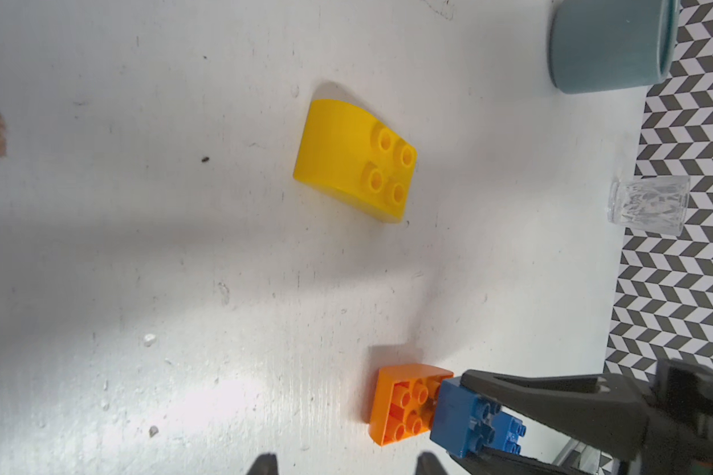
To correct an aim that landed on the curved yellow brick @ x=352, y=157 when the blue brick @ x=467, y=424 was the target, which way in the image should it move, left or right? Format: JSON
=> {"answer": "right"}
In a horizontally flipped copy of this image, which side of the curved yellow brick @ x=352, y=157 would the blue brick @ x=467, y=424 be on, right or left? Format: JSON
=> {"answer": "left"}
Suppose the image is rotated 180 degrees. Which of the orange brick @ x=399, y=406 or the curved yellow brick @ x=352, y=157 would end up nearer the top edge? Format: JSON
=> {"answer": "the orange brick"}
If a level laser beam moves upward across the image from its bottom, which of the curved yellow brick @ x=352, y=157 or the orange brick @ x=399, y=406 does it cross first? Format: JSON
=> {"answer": "the orange brick"}
